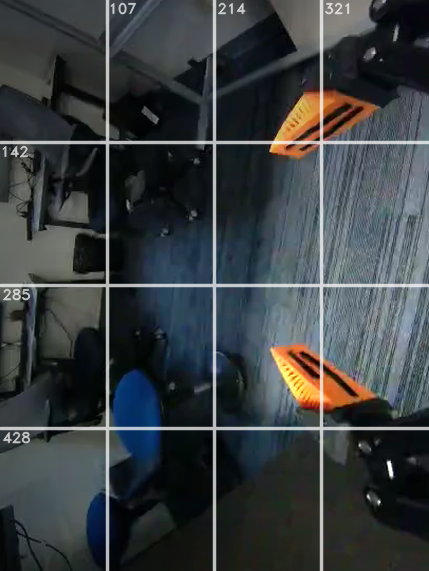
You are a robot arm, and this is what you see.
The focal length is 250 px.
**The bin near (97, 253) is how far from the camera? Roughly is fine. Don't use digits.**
Two thousand three hundred fifty-eight millimetres.

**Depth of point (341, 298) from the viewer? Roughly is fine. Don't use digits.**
Nine hundred seventy-six millimetres.

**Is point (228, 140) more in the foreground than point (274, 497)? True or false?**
False.

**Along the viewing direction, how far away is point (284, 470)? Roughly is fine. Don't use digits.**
Seven hundred seventy-five millimetres.

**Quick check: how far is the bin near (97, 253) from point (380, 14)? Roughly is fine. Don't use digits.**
Two thousand five hundred sixty-two millimetres.

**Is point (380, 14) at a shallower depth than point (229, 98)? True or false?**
True.

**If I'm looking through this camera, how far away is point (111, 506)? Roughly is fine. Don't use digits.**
One thousand three hundred eighty-five millimetres.

